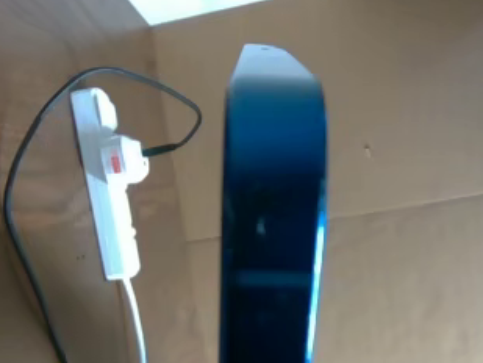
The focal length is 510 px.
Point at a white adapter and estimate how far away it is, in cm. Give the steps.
Pixel: (114, 163)
Opposite edges: (99, 89), (137, 270)
Size in pixels = sqrt((137 - 99)^2 + (270 - 89)^2) = 185 px
Real size: about 20.3 cm
Depth = focal length * real size / size in pixels = 510 * 20.3 / 185 = 56.0 cm
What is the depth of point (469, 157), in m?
0.892
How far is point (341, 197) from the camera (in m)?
0.936
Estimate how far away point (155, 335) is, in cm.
71.2
